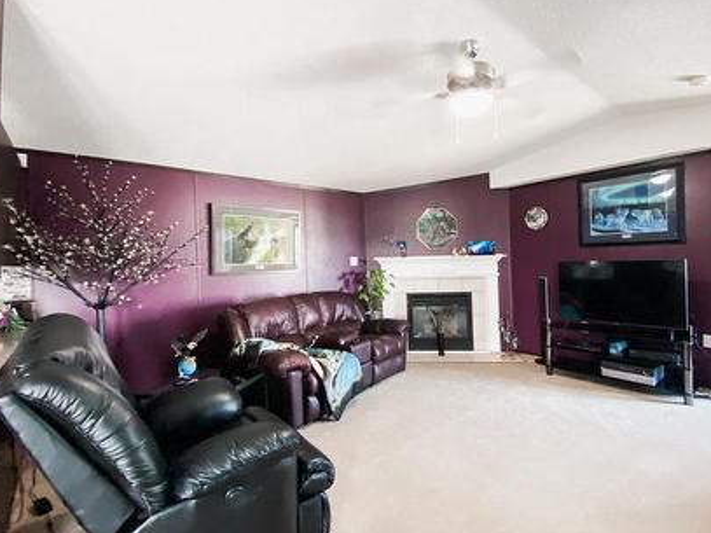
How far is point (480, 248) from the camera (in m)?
5.42
